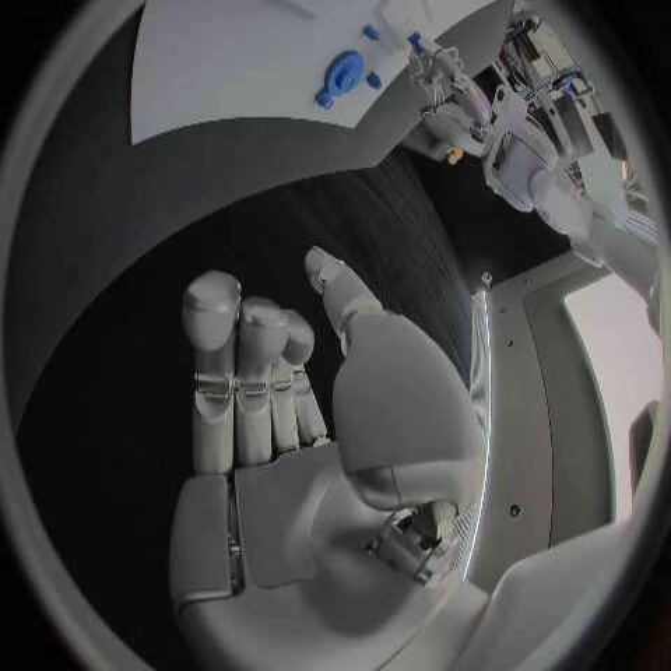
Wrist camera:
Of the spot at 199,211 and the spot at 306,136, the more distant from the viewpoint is the spot at 306,136.
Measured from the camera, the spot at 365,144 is 41.6 centimetres away.
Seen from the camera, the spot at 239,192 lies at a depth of 25.3 centimetres.
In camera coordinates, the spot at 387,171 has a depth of 160.4 centimetres.
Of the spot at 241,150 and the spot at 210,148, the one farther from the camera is the spot at 241,150.
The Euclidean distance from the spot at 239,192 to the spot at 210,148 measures 11.1 centimetres.
